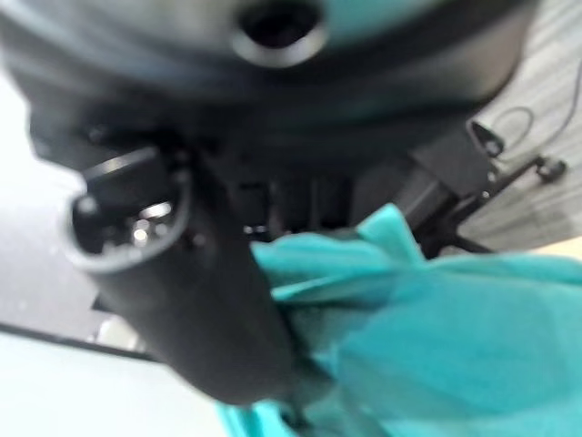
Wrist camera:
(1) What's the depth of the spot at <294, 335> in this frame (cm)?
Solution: 8.8
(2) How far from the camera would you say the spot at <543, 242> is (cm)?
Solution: 70.2
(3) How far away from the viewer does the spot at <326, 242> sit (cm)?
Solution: 10.0
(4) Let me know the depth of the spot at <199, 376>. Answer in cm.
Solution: 6.2
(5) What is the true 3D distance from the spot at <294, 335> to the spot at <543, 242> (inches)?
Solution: 35.2
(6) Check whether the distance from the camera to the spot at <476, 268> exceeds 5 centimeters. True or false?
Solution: true
